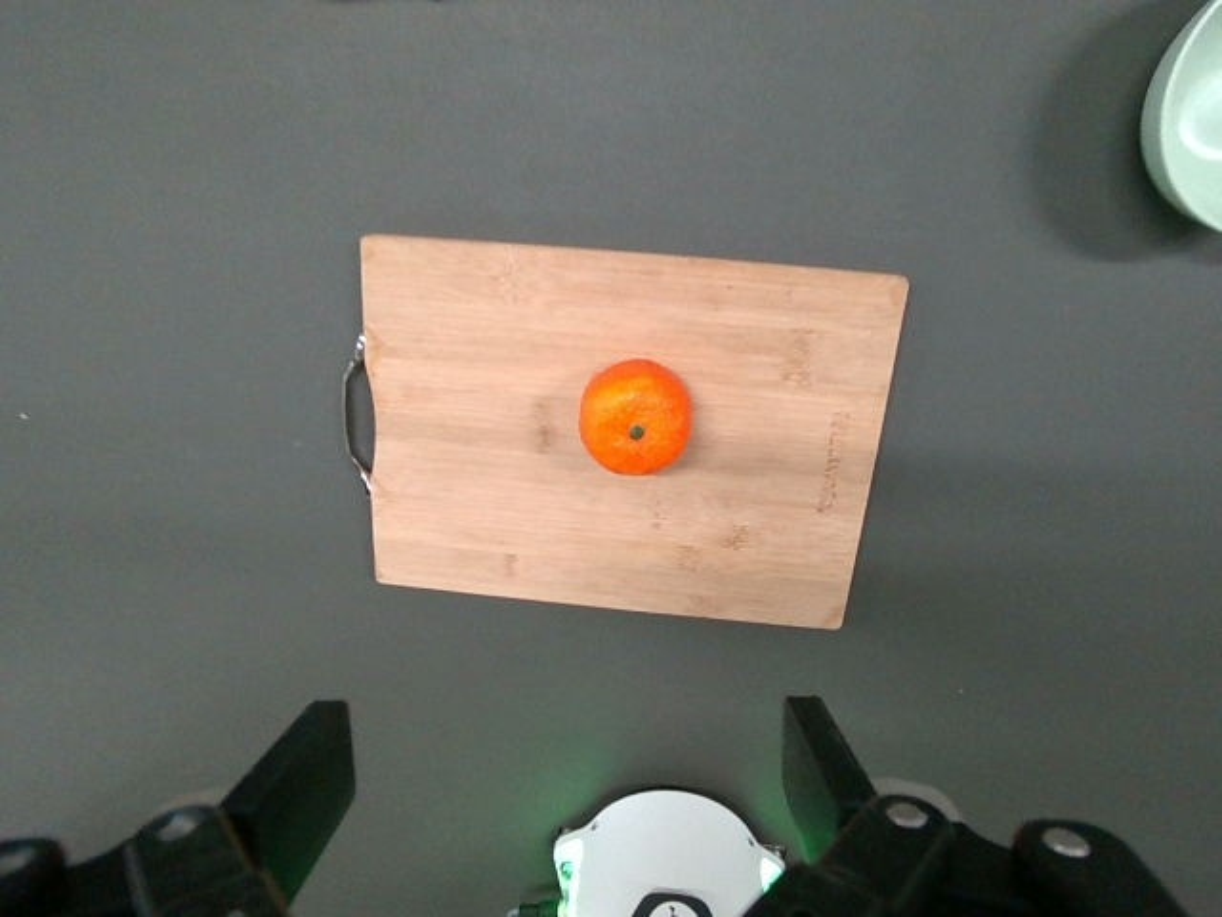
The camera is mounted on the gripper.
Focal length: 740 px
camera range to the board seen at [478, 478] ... 49.5 cm
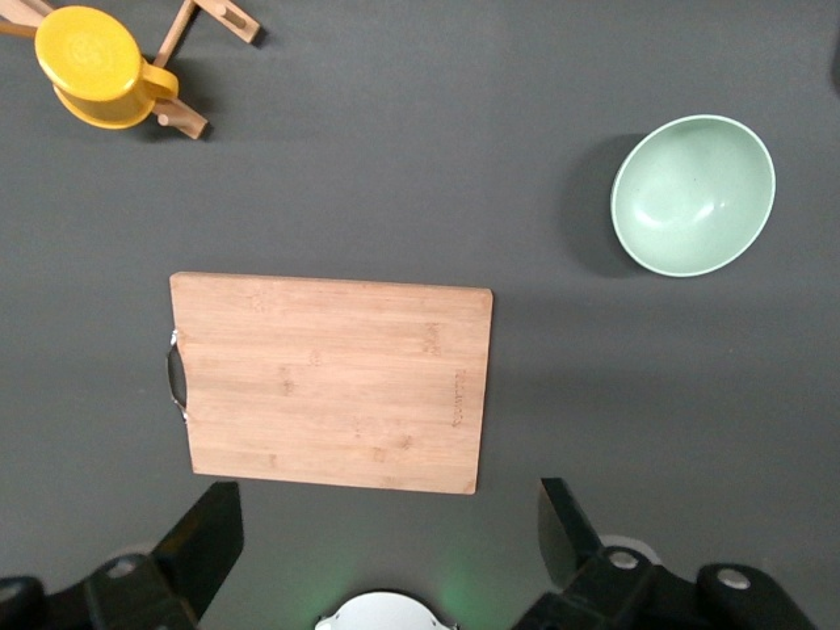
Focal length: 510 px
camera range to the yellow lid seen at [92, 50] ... 37.6 cm
